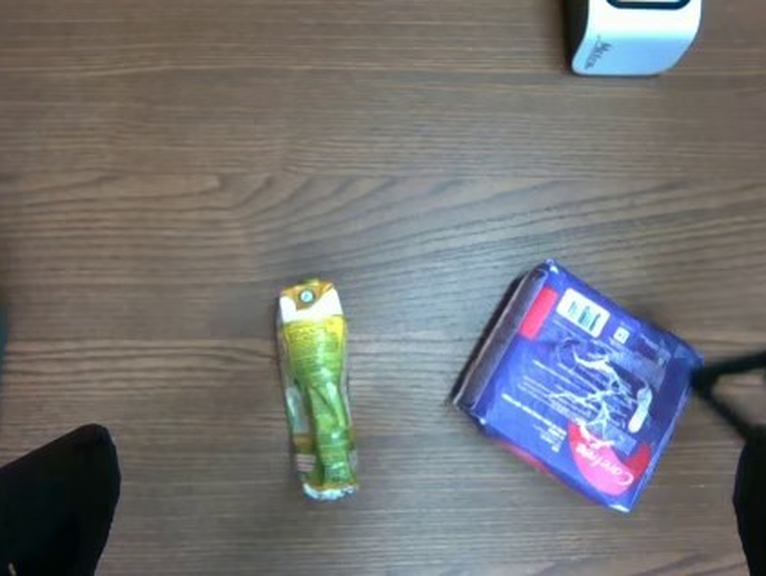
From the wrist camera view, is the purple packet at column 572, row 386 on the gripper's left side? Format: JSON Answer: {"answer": false}
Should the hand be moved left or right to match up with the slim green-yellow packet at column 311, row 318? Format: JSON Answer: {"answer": "left"}
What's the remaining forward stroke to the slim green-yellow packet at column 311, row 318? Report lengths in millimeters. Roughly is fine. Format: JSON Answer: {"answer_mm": 249}
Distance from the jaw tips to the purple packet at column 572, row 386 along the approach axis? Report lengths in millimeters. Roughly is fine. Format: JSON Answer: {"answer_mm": 238}
